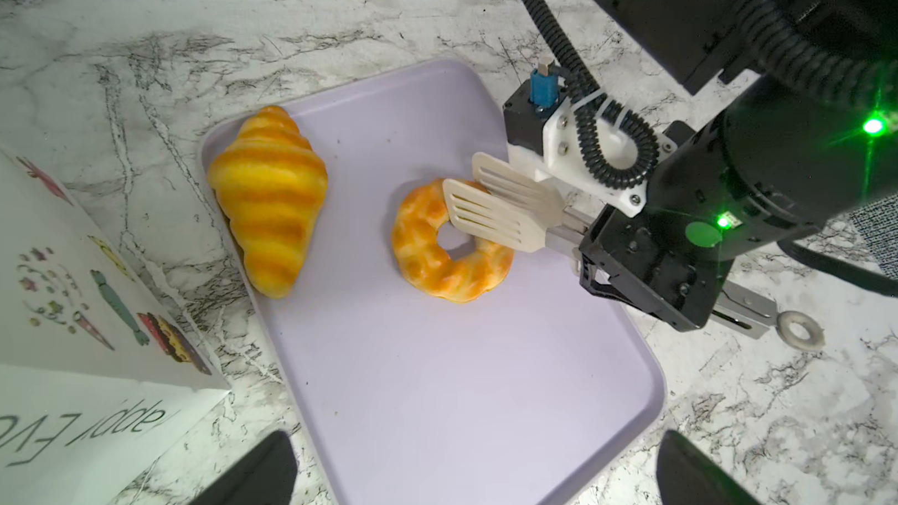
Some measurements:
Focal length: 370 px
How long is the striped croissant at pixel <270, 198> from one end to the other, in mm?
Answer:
114
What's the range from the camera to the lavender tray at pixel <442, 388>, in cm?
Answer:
28.8
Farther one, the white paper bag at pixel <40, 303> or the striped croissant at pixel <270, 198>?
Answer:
striped croissant
